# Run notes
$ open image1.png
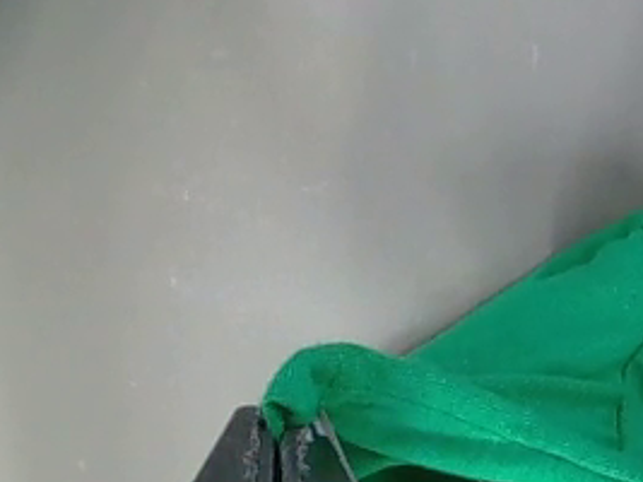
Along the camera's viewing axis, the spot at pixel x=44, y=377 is 0.311 meters out.
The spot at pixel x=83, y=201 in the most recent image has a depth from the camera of 0.287 meters.
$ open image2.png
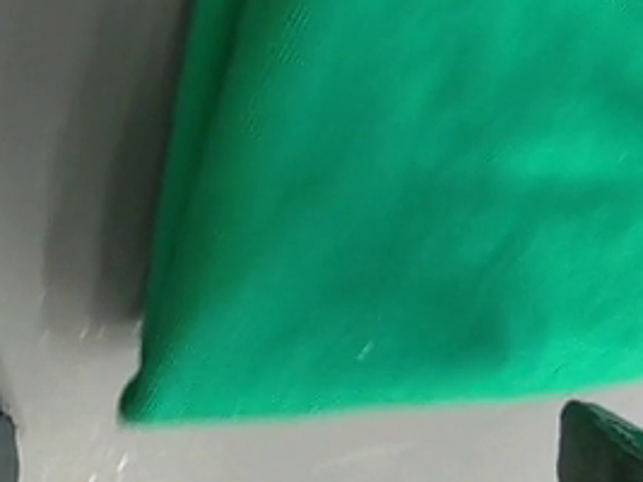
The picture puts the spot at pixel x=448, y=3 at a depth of 0.123 meters.
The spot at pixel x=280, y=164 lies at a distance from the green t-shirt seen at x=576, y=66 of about 0.048 meters.
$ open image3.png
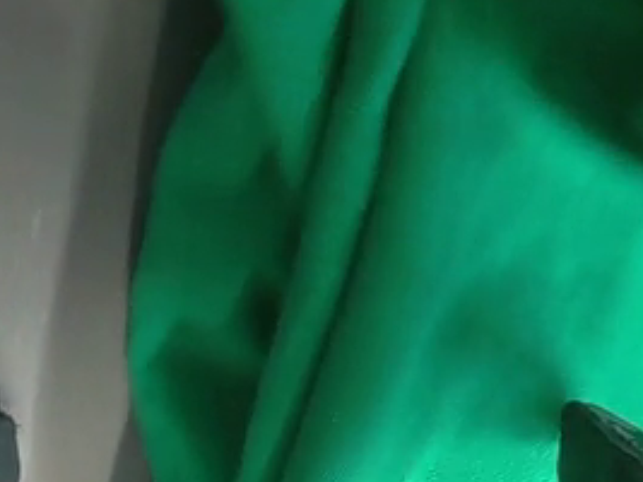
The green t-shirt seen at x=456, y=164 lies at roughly 0.121 meters from the camera.
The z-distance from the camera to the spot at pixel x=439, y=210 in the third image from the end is 0.262 meters.
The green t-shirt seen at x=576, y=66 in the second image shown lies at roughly 0.139 meters from the camera.
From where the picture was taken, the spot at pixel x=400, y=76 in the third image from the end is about 0.253 meters away.
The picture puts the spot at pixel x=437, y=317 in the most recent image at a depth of 0.134 meters.
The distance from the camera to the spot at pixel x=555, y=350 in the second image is 0.160 meters.
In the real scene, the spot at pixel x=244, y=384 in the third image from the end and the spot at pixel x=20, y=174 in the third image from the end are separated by 0.095 meters, point to point.
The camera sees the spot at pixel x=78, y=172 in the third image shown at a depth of 0.131 meters.
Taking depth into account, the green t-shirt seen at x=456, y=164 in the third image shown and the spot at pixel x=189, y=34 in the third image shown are 0.041 meters apart.
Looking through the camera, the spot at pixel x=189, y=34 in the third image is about 0.130 meters away.
